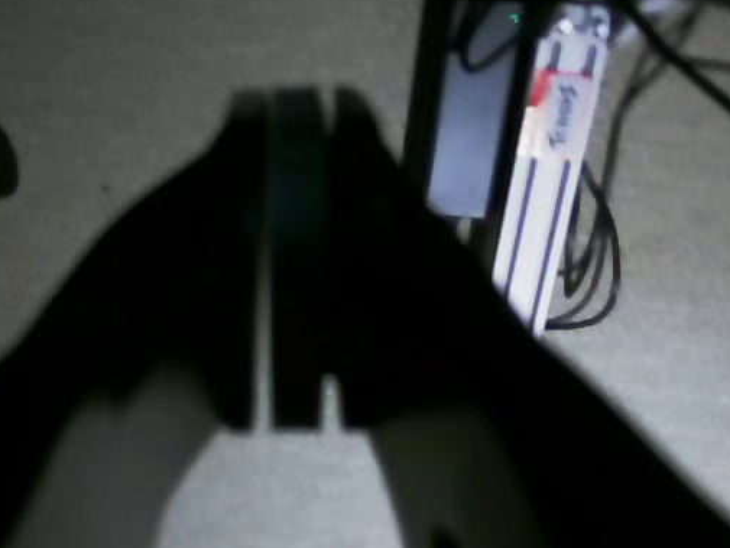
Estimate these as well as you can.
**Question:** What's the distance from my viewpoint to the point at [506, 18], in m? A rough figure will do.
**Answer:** 0.67 m

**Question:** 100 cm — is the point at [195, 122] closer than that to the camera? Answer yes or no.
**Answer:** yes

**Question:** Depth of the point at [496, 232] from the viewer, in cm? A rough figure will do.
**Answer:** 74 cm

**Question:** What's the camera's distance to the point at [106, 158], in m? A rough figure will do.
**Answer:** 0.77 m

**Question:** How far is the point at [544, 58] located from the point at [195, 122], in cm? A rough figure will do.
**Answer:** 33 cm

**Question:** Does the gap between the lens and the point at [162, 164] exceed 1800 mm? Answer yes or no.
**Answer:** no

